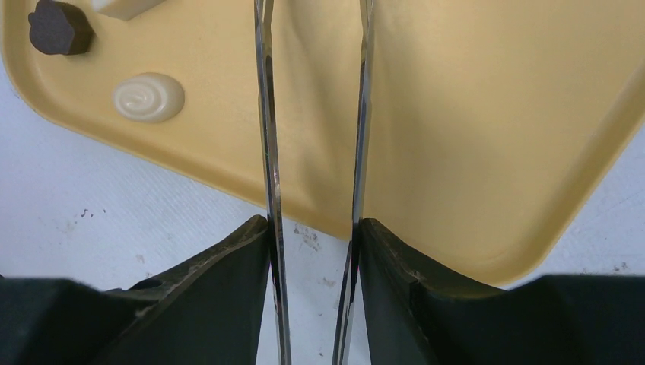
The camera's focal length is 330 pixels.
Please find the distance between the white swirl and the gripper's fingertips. 10.9 cm
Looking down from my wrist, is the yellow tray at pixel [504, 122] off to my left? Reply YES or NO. NO
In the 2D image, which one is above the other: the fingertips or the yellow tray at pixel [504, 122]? the yellow tray at pixel [504, 122]
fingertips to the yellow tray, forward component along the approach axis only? 4.2 cm
